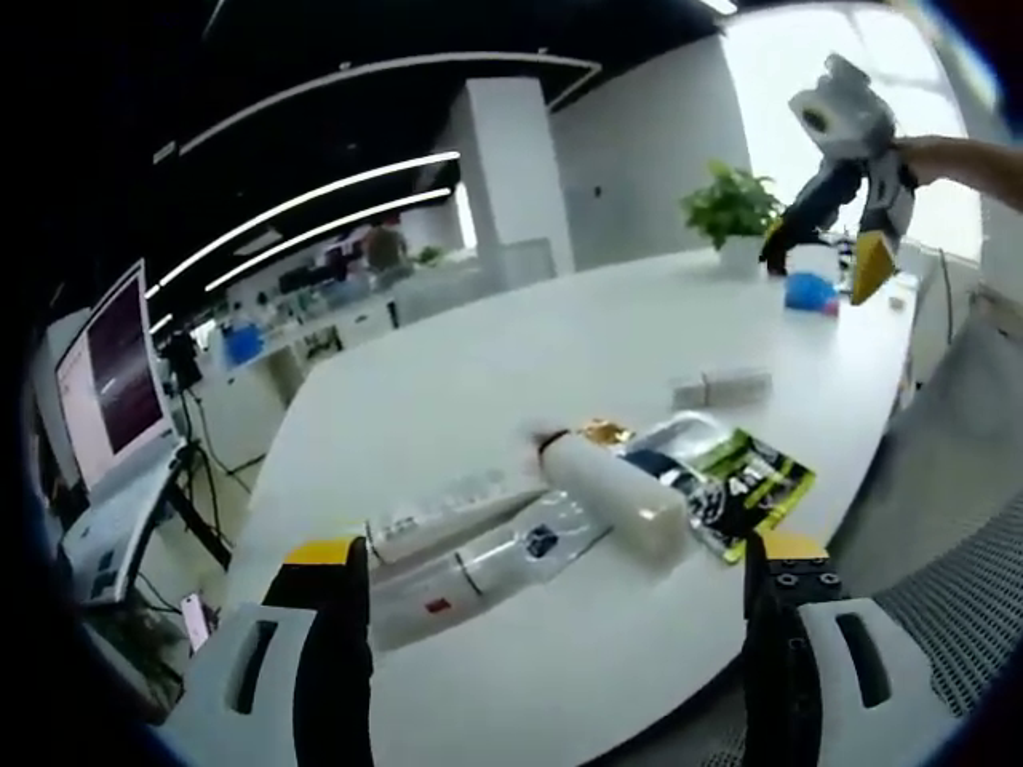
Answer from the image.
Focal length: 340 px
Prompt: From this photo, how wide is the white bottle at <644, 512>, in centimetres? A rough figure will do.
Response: about 4 cm

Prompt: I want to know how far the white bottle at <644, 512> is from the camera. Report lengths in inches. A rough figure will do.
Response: about 8 in

